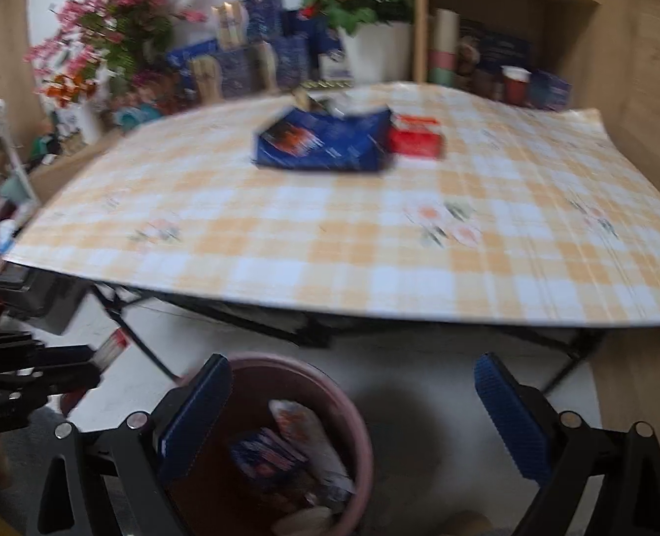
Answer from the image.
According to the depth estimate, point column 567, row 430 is 0.05 m from the camera.
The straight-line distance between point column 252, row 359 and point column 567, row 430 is 0.35 m.
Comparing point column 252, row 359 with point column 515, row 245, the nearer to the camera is point column 515, row 245.
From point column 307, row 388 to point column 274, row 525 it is 0.22 m.
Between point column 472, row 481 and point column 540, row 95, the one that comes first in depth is point column 472, row 481.
